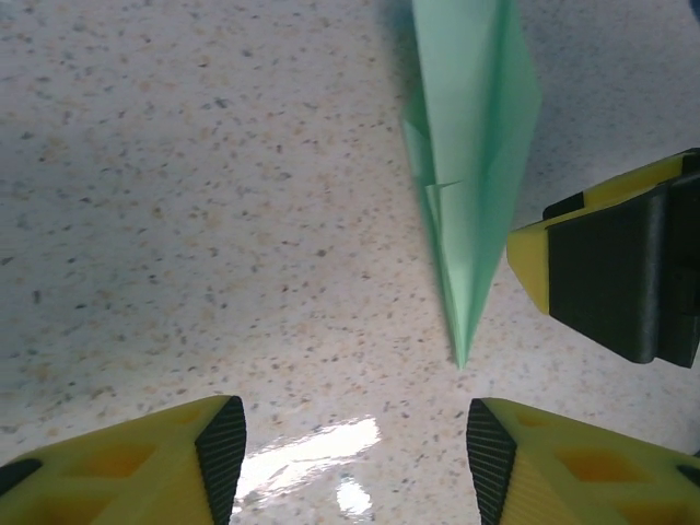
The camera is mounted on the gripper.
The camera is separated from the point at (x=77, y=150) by 14.7 cm.
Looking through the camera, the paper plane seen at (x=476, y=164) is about 22.0 cm away.
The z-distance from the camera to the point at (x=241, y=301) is 17.0 cm.
